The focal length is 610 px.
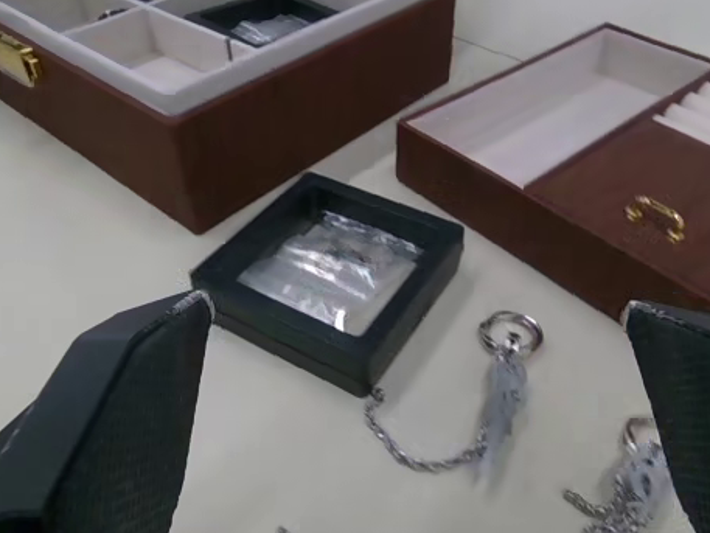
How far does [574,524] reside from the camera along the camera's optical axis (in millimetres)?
154

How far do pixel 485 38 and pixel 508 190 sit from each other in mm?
190

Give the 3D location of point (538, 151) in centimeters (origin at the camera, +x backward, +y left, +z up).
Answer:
(-27.7, -8.5, 5.3)

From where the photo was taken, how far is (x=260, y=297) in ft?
0.64

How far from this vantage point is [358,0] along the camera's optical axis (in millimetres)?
339

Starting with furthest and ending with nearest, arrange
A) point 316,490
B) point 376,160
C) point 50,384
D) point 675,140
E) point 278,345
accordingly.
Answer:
1. point 376,160
2. point 675,140
3. point 278,345
4. point 316,490
5. point 50,384

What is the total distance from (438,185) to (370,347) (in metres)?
0.09

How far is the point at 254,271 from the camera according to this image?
0.22m

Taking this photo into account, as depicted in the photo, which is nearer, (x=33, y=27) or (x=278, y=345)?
(x=278, y=345)

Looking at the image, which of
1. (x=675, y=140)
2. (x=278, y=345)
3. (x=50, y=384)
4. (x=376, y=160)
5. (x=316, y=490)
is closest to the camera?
(x=50, y=384)

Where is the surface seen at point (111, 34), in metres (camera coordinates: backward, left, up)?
(-0.324, 0.130, 0.123)

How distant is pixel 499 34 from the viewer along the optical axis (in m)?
0.37

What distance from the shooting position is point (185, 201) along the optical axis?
0.761ft

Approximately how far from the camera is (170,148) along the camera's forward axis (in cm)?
22.0

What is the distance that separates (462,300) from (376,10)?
0.445 feet

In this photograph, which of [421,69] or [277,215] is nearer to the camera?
[277,215]

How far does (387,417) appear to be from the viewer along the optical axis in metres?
0.18

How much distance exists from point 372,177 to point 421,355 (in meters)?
0.10

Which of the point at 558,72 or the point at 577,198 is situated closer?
the point at 577,198

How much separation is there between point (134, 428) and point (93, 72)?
208mm

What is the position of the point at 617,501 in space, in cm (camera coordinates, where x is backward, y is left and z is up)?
(-15.7, -6.9, -6.2)

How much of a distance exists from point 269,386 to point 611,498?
0.10 metres

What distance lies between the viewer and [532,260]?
0.729 feet
